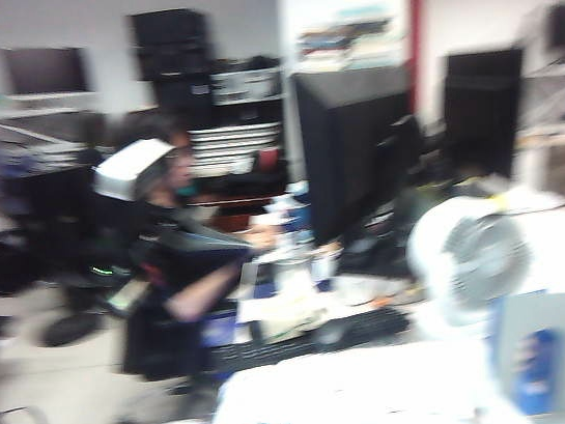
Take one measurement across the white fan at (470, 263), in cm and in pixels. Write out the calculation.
True size ≈ 22.3 cm
Opposite edges: (416, 275), (528, 252)
Size in the image = sqrt((528 - 416)^2 + (275 - 252)^2) = 114 px
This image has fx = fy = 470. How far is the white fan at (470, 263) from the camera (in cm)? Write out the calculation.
Distance from the camera = focal length * true size / size in the image = 470 * 22.3 / 114 = 91.9 cm
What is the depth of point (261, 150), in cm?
283.7
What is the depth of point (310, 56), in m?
2.91
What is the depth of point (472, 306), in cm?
96.8
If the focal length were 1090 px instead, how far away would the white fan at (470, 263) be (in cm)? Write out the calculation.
Distance from the camera = focal length * true size / size in the image = 1090 * 22.3 / 114 = 213.2 cm
